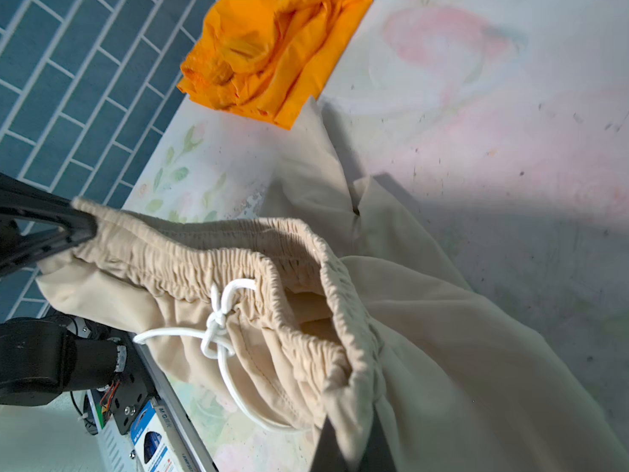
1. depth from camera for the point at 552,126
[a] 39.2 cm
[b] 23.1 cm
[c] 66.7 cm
[b]
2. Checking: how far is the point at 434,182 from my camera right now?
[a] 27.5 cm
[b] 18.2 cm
[a]
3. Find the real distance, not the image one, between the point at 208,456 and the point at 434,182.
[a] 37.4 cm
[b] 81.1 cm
[a]
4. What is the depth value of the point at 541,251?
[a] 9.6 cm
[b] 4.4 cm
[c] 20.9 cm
[c]
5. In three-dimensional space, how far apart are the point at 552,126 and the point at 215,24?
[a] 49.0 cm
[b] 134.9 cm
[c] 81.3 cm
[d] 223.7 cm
[a]
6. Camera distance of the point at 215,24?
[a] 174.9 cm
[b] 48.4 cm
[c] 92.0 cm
[b]
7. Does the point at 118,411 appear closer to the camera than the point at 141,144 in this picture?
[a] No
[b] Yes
[b]
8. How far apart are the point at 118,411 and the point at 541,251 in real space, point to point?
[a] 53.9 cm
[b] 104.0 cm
[a]
